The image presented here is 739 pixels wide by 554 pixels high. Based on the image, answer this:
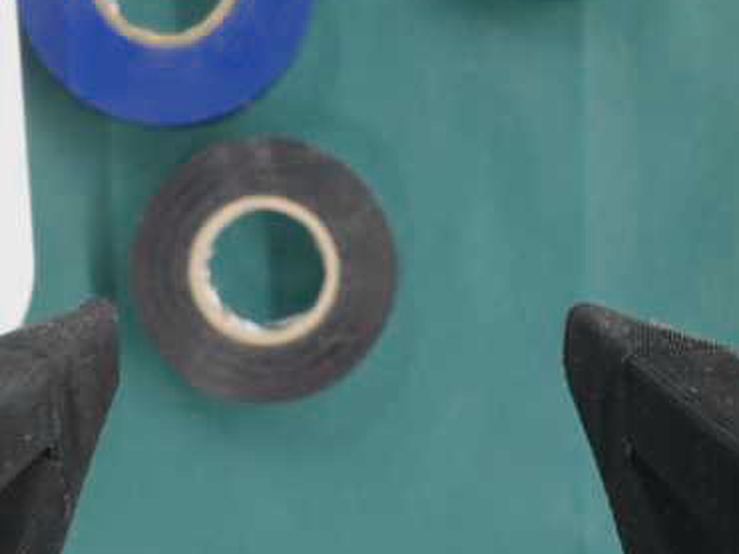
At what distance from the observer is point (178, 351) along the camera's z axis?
1.032ft

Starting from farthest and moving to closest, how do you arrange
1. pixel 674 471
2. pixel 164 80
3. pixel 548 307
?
1. pixel 548 307
2. pixel 164 80
3. pixel 674 471

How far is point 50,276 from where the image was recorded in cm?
33.0

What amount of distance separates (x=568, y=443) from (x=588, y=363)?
0.603ft

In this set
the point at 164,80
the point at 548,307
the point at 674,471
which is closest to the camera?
the point at 674,471

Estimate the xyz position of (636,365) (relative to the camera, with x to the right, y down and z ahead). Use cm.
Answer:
(2.9, 1.0, 14.1)

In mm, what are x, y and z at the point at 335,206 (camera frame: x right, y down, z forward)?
(-8, -18, 314)

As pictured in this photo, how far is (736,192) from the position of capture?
0.340 metres

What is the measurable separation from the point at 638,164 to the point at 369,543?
0.123 meters

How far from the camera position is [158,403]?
0.332m

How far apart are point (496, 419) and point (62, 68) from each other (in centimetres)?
14.4

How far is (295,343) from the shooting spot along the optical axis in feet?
1.034

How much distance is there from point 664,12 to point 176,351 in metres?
0.156

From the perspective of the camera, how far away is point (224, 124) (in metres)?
0.332

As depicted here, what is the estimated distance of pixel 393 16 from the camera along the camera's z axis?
334 mm

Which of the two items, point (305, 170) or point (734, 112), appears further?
point (734, 112)

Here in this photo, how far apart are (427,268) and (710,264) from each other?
2.97 inches

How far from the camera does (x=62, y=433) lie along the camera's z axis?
0.462 ft

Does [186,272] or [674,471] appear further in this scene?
[186,272]

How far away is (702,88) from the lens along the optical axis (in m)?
0.339

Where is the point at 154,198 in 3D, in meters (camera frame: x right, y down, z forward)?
(-0.053, -0.020, 0.314)

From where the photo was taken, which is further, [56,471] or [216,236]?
[216,236]

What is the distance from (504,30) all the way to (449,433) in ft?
0.352
